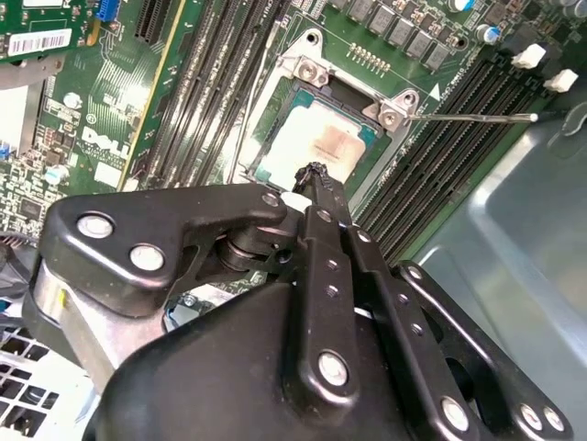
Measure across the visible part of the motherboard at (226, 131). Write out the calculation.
Real size ~ 26.1 cm
Opposite edges: (32, 131), (522, 131)
Size in pixels = 522 - 32 = 490 px
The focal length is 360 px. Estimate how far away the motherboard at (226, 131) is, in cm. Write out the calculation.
Distance = focal length * real size / size in pixels = 360 * 26.1 / 490 = 19.2 cm
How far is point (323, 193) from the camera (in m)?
0.151
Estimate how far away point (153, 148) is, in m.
0.192
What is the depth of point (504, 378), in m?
0.093
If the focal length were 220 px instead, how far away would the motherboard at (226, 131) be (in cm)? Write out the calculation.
Distance = focal length * real size / size in pixels = 220 * 26.1 / 490 = 11.7 cm
